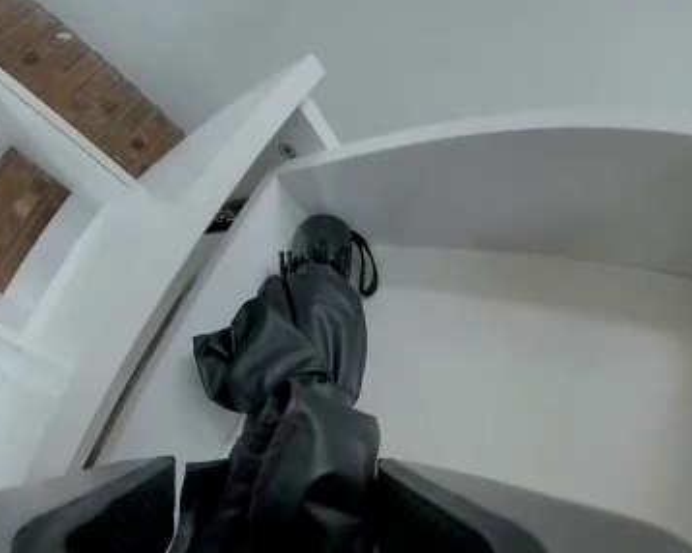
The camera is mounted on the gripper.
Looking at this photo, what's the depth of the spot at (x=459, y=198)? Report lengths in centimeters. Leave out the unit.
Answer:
16.3
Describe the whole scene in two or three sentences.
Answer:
The wrist camera looks down into a pulled-out white drawer with a folded black umbrella lying along its left side. Dark gripper fingers show at the bottom edge, on either side of the umbrella. White furniture and a patch of brown, wood-like floor are visible at the upper left.
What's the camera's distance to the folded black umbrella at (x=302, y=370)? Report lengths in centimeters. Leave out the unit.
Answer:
12.2
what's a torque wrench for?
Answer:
It tightens a bolt or nut to a set torque.
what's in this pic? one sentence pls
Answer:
A folded black umbrella sits in an open white drawer, with the gripper's dark fingers at the bottom of the frame.
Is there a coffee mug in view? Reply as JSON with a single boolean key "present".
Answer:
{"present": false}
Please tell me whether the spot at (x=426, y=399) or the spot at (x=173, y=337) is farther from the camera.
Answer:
spot at (x=426, y=399)
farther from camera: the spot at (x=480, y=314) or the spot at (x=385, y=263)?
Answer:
spot at (x=385, y=263)
